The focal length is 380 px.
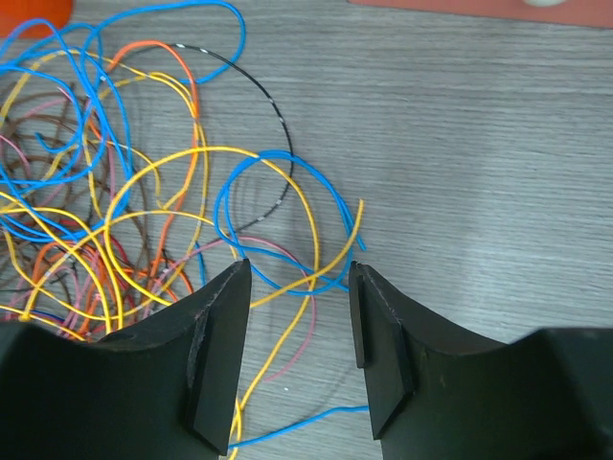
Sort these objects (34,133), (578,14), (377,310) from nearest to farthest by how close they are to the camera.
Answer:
(377,310)
(578,14)
(34,133)

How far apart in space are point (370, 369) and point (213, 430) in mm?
50

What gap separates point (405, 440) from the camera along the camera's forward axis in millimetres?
79

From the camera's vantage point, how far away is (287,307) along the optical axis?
0.212 meters

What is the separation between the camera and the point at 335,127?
20.6 centimetres

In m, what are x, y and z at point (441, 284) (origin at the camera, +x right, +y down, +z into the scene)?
(0.070, 0.029, 0.198)

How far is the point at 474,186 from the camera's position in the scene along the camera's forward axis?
195mm

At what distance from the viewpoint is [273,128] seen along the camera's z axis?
21.2 centimetres

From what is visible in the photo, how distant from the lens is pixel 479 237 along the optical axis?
0.194m

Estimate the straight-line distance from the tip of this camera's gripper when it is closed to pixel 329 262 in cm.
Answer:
6.0

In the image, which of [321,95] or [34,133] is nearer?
[321,95]

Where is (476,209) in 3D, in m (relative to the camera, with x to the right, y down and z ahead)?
(0.088, -0.011, 0.194)

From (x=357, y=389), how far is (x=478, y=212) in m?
0.115

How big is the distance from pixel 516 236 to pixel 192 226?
0.584ft

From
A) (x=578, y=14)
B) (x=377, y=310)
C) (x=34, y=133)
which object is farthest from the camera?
(x=34, y=133)

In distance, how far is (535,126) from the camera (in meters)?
0.189

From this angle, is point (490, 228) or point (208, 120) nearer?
point (490, 228)

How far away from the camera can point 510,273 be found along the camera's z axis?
19.2 centimetres

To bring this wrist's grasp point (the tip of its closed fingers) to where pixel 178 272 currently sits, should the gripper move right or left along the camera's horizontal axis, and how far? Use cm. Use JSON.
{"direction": "left", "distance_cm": 7.3}

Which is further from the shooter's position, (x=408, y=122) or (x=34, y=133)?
(x=34, y=133)

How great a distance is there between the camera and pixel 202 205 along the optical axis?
0.217 m

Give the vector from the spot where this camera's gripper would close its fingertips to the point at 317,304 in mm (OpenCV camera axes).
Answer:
(8, 24, 60)

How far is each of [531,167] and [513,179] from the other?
10 millimetres

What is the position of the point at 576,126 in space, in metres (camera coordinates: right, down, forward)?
(0.134, -0.052, 0.186)

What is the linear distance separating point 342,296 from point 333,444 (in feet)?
0.274

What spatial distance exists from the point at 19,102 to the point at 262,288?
0.198 m

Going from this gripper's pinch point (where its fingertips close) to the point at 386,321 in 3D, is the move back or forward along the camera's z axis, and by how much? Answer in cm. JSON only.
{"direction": "back", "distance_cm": 5.7}
